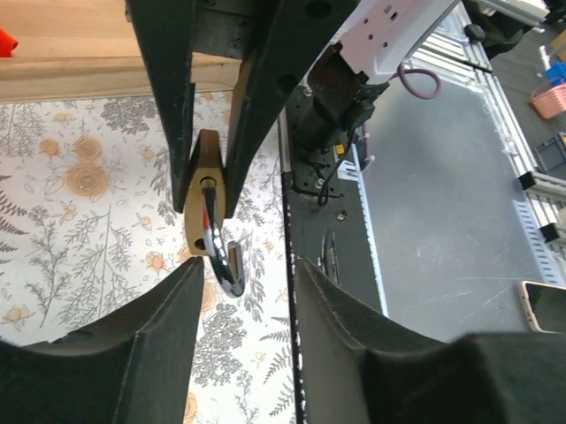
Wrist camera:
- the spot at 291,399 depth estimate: 38.6 centimeters
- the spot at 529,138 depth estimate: 266.6 centimeters
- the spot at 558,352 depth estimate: 3.5 centimeters
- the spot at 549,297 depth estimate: 62.0 centimeters
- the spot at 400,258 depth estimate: 53.7 centimeters
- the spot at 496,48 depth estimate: 138.5 centimeters
